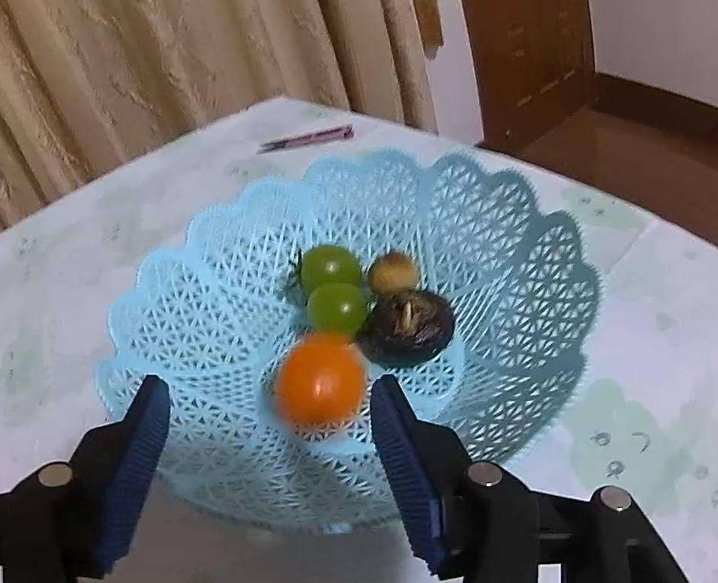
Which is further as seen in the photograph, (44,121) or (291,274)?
(44,121)

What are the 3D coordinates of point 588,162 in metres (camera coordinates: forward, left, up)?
(1.756, -1.011, 0.524)

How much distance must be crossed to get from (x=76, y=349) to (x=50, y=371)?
0.025m

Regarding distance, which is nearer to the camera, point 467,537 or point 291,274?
point 467,537

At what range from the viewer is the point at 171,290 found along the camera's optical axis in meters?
0.229

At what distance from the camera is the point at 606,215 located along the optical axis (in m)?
0.267

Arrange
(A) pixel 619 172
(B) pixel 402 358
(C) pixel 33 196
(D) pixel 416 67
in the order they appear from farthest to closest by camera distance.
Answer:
(A) pixel 619 172
(D) pixel 416 67
(C) pixel 33 196
(B) pixel 402 358

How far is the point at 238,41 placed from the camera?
0.882 metres

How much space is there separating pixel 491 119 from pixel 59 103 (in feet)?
4.803

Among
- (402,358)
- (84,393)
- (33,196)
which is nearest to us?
(402,358)

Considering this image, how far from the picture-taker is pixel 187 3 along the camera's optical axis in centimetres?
77.6

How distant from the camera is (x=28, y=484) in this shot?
0.062 metres

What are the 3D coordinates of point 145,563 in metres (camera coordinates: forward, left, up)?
(0.156, 0.084, -0.118)

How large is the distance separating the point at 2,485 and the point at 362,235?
0.861 feet

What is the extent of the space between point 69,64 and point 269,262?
0.685 metres

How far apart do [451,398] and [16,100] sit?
31.62 inches

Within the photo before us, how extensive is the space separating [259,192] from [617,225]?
226 millimetres

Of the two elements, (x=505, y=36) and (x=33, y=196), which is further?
(x=505, y=36)

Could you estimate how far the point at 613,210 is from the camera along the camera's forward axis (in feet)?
0.881

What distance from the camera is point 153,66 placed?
75.6 cm

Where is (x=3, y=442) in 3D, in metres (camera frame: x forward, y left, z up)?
(0.215, 0.217, -0.101)

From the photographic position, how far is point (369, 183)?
0.268 metres

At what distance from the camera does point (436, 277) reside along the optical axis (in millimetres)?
247
